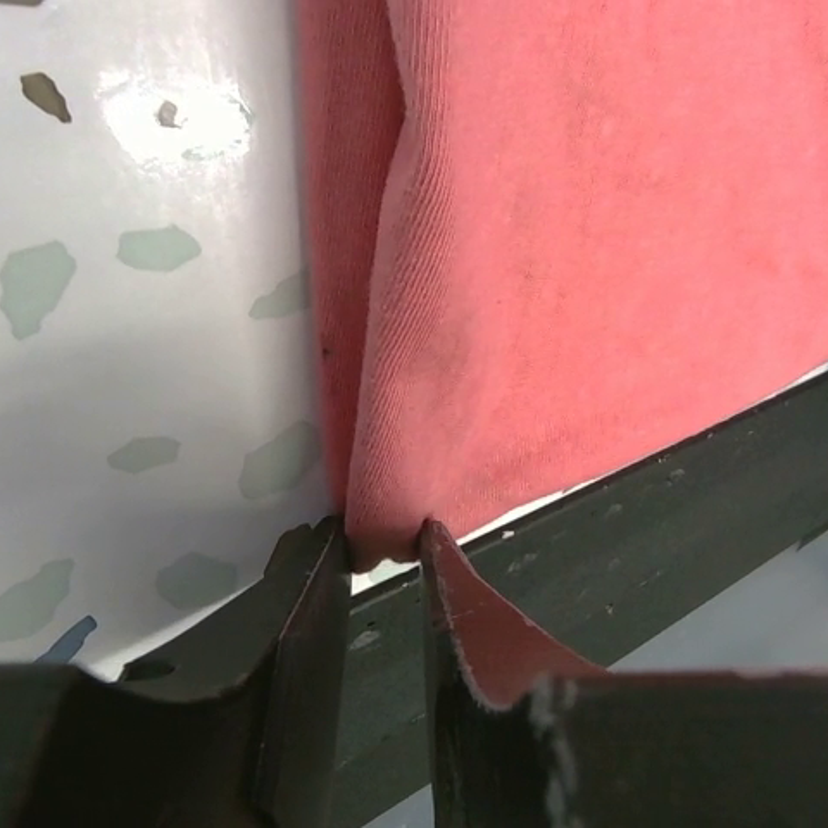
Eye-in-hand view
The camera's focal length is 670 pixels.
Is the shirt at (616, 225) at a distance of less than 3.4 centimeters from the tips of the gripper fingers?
no
